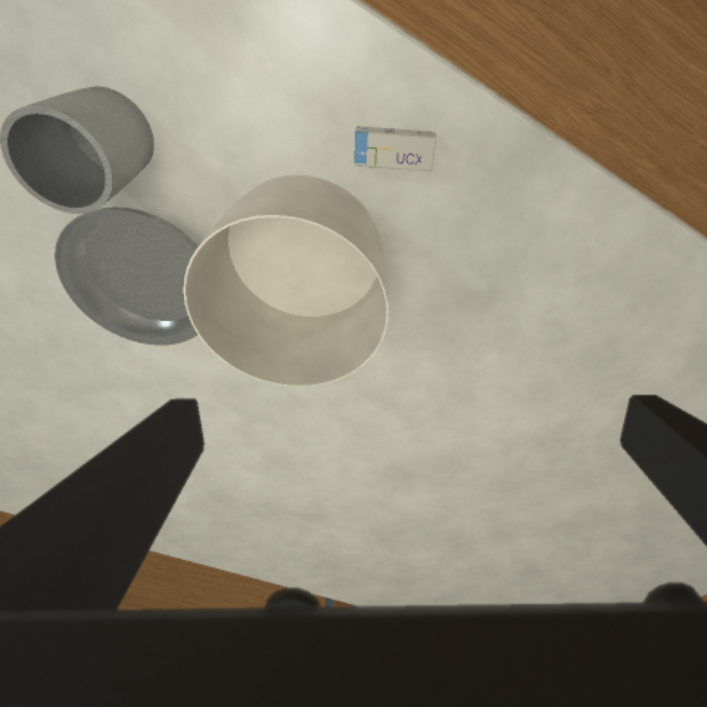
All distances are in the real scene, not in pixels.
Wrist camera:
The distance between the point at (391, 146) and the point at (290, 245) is 12 centimeters.
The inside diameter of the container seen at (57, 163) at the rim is 6 centimeters.
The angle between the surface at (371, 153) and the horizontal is 0°.
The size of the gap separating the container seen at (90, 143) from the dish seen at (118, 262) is 2 centimeters.
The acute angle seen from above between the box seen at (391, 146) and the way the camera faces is 88°.
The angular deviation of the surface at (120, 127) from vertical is 1°.
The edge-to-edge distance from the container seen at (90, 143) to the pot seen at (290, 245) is 6 centimeters.
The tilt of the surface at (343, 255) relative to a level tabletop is 0°.
